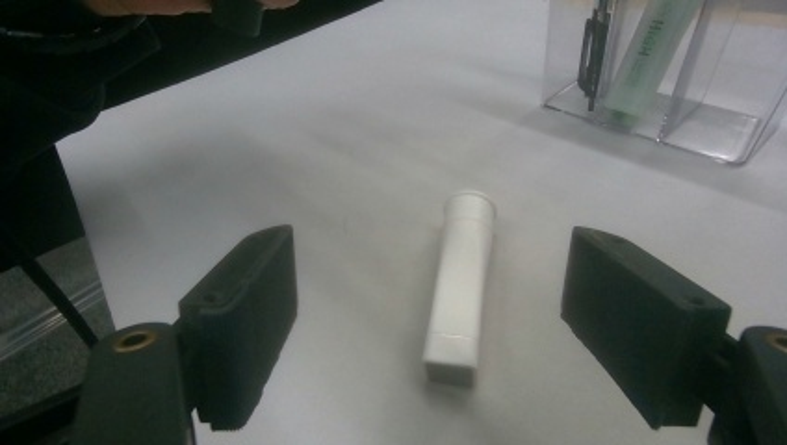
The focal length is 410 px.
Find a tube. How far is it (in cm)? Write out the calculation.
Location: (459, 286)
Edges: (435, 285), (483, 291)
Span in the image = √((483 − 435)² + (291 − 285)²) = 48 px
Physical span ≈ 1.9 cm
Depth = focal length × physical span ÷ span in the image = 410 × 1.9 ÷ 48 = 16.2 cm
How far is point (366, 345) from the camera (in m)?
0.17
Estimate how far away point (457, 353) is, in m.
0.14
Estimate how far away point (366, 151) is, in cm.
28.3
